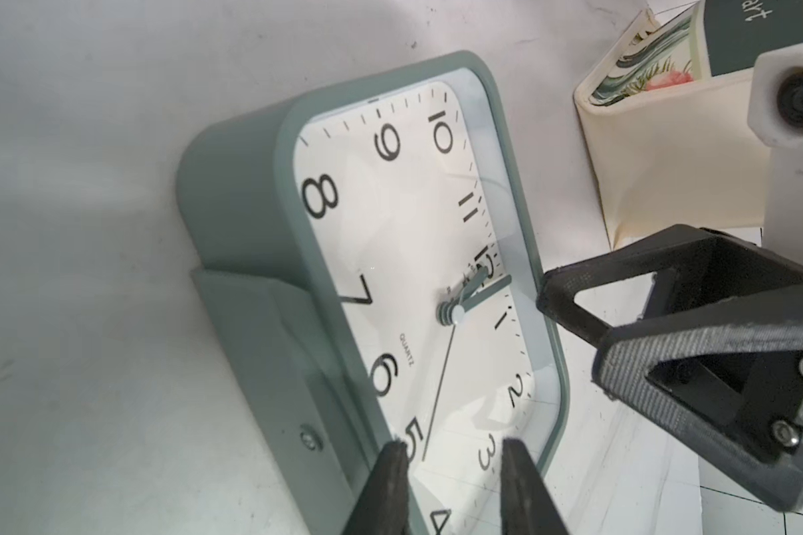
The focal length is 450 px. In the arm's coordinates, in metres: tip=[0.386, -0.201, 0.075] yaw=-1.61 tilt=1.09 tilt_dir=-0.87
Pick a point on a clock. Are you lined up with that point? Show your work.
Clock: pixel (352, 208)
Where the gripper would land, going straight down: (367, 438)
Gap right in the image ≈ -0.003 m
Gap up in the image ≈ 0.053 m
Image right, in the arm's axes = (cos(yaw), sin(yaw)) = (cos(-1.61), sin(-1.61)) = (-0.039, -0.999)
Image up, in the arm's axes = (-sin(yaw), cos(yaw)) = (0.999, -0.039)
Move = gap right × image right + gap up × image up = -0.003 × (-0.039, -0.999) + 0.053 × (0.999, -0.039) = (0.053, 0.001) m
Target = tip + move = (0.386, -0.201) + (0.053, 0.001) = (0.439, -0.200) m
Distance to move = √(0.053² + 0.001²) = 0.053 m
Lined up (within 0.02 m)? 0.053 ≥ 0.02, so no
